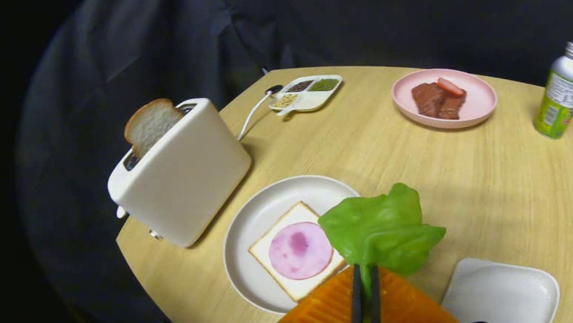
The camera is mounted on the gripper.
Need the farther of pixel (423, 219) and the small divided condiment dish from the camera.
=> small divided condiment dish
So how far away from us is the bare white square tray in this picture, in cm? Number only.
=> 13.1
distance from camera to pixel (552, 80), in cm? Number only.
=> 15.8
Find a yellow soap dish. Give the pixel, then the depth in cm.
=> yellow soap dish not found
Estimate how far from the lens pixel (340, 41) is. [cm] Number only.
=> 74.5
In this picture, how far from the camera is the cream toaster, in cm? Number only.
=> 32.9
